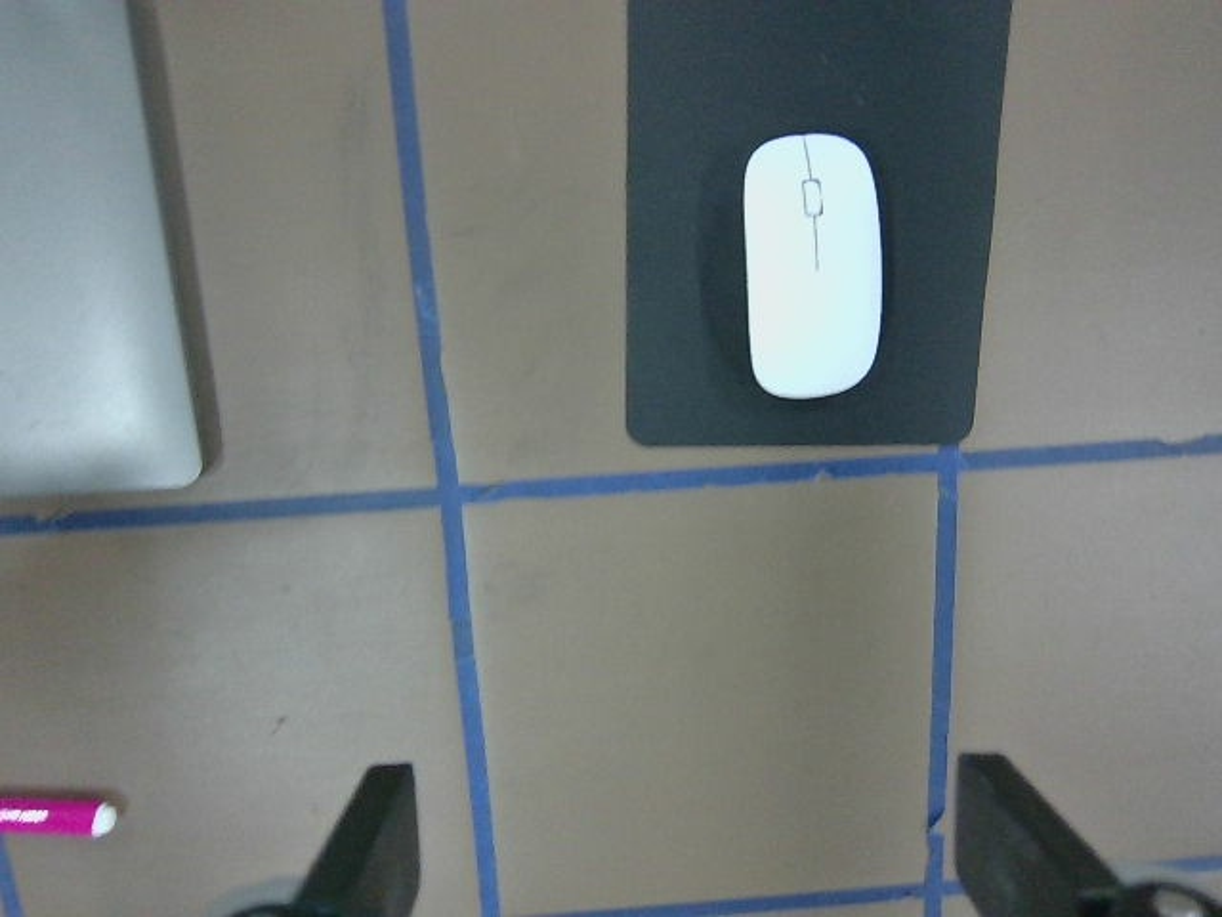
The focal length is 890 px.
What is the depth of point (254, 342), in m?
0.40
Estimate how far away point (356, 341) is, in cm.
39.8
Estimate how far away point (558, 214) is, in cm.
38.9
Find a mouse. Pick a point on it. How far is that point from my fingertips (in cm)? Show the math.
Where the fingertips would meet: at (680, 778), depth ≈ 16.0 cm
Mouse: at (812, 234), depth ≈ 37.1 cm
Forward = object depth - fingertip depth = 37.1 - 16.0 = 21.1 cm
Right of the fingertips ≈ 7.1 cm
Down from the fingertips ≈ -15.2 cm
Distance = sqrt(forward^2 + right^2 + down^2) = sqrt(21.1^2 + 7.1^2 + (-15.2)^2) = 27.0 cm
